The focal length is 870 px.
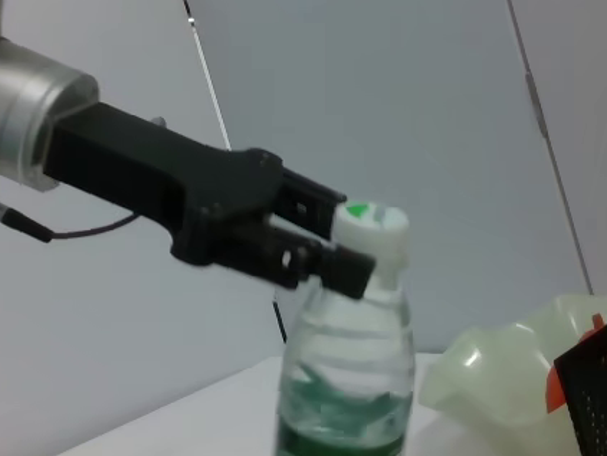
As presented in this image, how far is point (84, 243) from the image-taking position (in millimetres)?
862

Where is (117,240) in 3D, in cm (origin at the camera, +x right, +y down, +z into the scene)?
(-18.7, 1.3, 87.9)

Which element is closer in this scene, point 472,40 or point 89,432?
point 472,40

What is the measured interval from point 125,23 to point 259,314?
1.117 ft

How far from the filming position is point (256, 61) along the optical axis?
0.871 meters

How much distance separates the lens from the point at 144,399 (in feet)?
2.894

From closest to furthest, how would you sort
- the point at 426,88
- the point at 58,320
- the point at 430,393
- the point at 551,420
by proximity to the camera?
the point at 551,420 < the point at 430,393 < the point at 426,88 < the point at 58,320

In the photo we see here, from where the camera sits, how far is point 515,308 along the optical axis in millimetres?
697

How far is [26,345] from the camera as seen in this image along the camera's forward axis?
828 millimetres

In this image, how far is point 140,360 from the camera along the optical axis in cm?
88.2

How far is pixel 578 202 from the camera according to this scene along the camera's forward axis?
622mm

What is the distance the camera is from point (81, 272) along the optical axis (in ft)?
2.817

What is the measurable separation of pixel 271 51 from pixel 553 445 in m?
0.511

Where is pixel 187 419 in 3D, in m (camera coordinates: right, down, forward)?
(-0.105, 0.174, 0.807)

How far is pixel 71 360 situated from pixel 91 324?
0.126 ft

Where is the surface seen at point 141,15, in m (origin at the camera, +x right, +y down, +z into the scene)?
(-0.170, -0.224, 0.909)

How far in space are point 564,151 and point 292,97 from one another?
0.306m

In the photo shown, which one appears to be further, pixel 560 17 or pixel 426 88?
pixel 426 88

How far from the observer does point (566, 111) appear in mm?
608

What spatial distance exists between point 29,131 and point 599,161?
1.304ft

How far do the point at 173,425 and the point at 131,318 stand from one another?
0.129 metres

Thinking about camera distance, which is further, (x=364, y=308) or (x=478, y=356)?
(x=478, y=356)

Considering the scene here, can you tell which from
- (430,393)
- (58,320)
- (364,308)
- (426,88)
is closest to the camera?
(364,308)
